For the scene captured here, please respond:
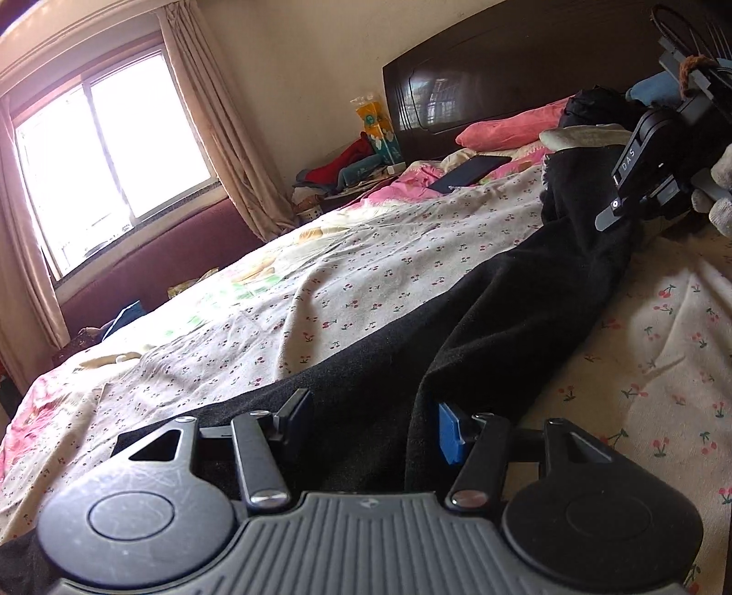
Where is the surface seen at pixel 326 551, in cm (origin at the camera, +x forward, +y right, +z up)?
(4.6, -0.7, -3.9)

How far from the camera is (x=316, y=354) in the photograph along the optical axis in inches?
12.64

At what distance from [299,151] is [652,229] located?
225.4 cm

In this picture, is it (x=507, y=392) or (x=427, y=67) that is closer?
(x=507, y=392)

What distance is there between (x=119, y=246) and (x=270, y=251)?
1540 mm

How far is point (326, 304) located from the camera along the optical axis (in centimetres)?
40.2

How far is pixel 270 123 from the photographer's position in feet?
6.51

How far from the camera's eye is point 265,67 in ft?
6.03

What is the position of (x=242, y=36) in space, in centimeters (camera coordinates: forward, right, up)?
(169.6, -90.4, 201.8)

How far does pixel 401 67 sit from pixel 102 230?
211.2 cm

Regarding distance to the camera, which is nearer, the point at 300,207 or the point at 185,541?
the point at 185,541

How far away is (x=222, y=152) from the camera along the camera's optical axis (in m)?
1.79

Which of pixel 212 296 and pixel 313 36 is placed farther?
pixel 313 36

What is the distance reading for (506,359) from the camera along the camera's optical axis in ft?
0.49

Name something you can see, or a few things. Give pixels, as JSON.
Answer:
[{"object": "cherry-print bedsheet", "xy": [357, 256]}]

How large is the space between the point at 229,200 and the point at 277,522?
219.7cm

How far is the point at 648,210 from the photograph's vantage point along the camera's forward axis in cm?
19.6

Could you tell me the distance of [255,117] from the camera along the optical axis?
6.370ft
